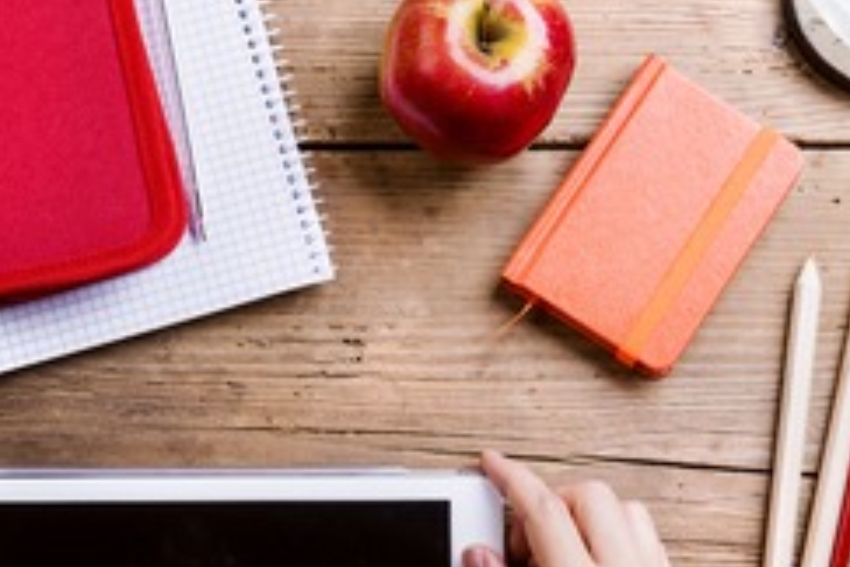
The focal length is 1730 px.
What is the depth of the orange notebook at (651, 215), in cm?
100.9
